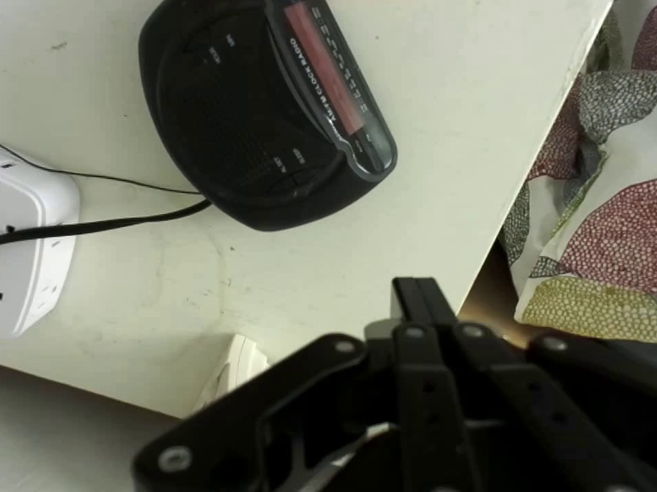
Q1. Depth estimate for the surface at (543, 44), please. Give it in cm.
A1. 27.6 centimetres

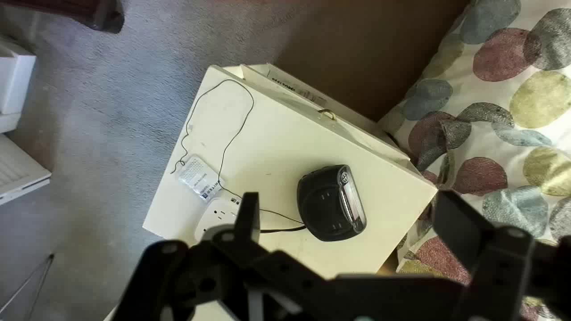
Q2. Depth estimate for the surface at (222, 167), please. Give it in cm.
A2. 60.6 centimetres

